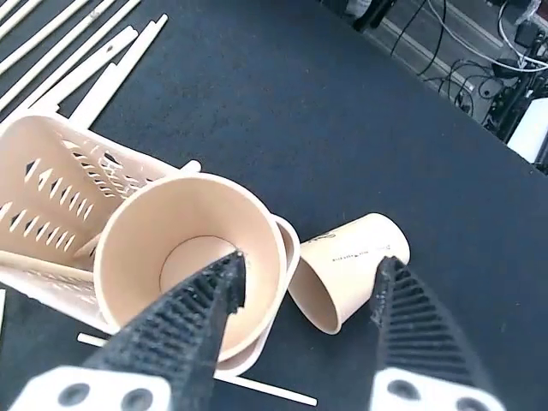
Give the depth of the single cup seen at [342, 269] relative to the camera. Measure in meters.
The single cup seen at [342, 269] sits about 0.277 meters away.

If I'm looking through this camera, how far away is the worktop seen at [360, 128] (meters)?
0.384 meters from the camera.

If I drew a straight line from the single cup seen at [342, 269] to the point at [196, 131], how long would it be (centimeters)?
Close to 18.0 centimeters.

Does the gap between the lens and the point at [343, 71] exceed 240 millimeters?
yes

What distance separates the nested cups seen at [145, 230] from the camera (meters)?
Around 0.188 meters.

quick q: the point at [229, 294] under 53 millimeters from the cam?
no

